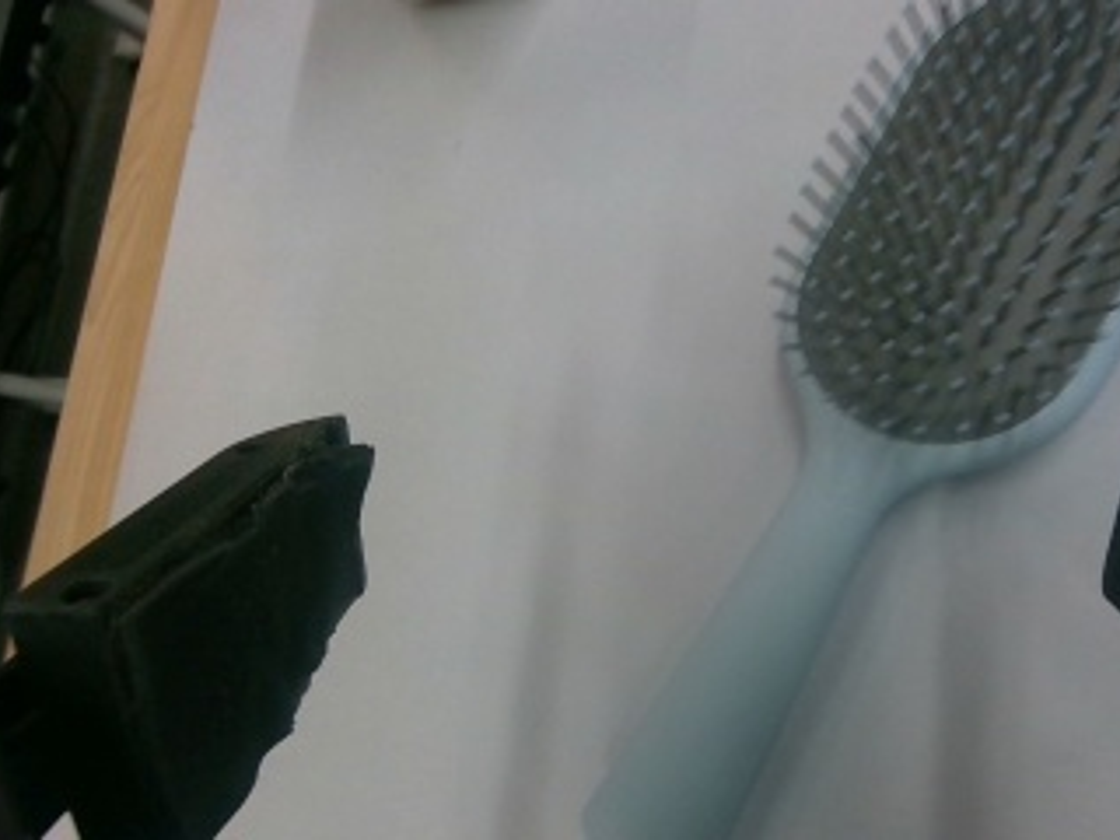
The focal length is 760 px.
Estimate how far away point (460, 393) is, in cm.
24.5
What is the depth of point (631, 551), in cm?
20.8
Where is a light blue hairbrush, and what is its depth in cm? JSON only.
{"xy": [1030, 148], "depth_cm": 14.8}
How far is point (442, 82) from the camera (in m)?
0.27
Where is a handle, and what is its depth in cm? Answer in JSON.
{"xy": [680, 782], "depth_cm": 16.4}
